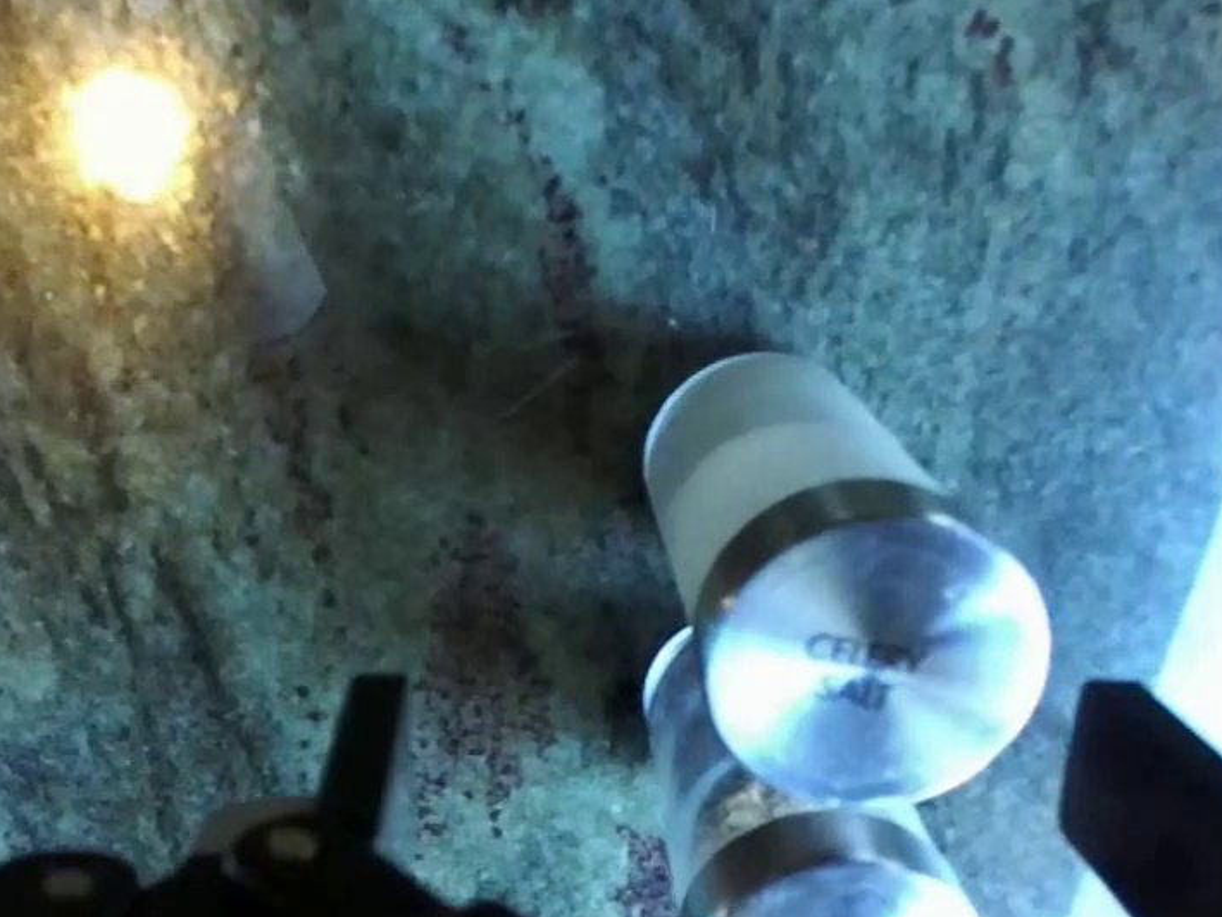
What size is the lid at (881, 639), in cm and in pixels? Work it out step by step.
Real size ≈ 4.6 cm
Edge pixels: (700, 649), (1048, 630)
Apparent size = √((1048 − 700)² + (649 − 630)²) = 349 px
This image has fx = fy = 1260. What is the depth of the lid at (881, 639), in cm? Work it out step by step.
Distance = focal length × real size ÷ apparent size = 1260 × 4.6 ÷ 349 = 16.6 cm
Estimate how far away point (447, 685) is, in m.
0.274
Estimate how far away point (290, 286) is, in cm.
24.0
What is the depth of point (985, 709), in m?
0.170
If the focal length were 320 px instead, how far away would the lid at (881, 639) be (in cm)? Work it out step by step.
Distance = focal length × real size ÷ apparent size = 320 × 4.6 ÷ 349 = 4.2 cm
